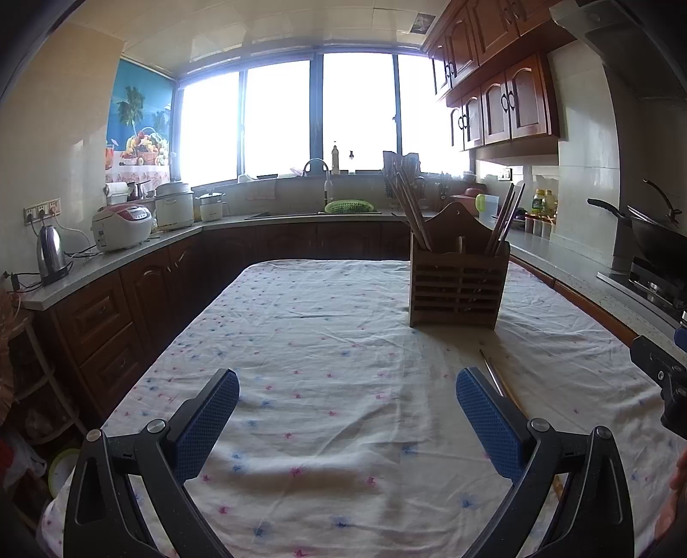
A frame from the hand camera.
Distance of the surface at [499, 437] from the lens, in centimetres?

8.0 cm

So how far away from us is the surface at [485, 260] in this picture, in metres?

0.359 m

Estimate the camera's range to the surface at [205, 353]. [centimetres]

34.3 cm

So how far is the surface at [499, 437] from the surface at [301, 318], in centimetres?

39.8 cm

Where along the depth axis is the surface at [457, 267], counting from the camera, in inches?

14.7 in

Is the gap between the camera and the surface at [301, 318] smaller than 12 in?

No

